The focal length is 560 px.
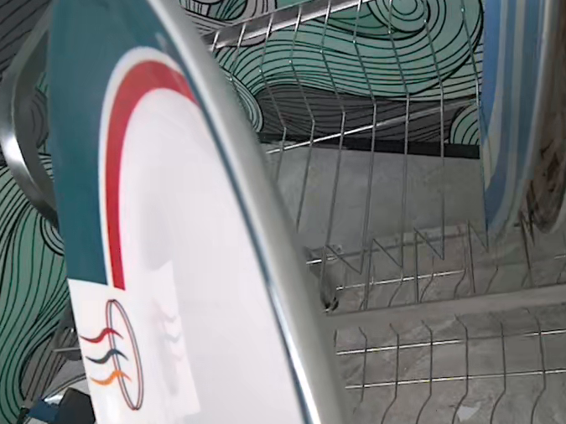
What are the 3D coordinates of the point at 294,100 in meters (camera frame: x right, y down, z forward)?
(0.025, -0.155, 0.880)

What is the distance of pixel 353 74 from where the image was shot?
0.782m

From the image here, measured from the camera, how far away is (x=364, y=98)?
802mm

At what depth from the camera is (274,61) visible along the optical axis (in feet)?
2.772

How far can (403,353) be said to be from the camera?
1.909 feet

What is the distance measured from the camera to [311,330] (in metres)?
0.067

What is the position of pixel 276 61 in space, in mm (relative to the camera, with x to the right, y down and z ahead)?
(-2, -200, 842)

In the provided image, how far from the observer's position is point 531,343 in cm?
52.2

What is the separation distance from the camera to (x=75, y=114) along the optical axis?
0.181 metres

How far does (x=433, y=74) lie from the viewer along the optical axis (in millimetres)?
714

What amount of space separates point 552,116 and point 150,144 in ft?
0.459

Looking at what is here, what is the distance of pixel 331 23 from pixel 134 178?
0.614m

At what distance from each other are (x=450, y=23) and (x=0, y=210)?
24.02 inches

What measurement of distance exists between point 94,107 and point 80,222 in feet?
0.153

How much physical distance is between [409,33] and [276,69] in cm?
23.0

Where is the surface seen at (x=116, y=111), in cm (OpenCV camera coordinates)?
(-4.4, -2.5, 16.6)

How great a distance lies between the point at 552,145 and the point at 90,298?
17.8 cm

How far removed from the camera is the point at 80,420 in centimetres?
42.6
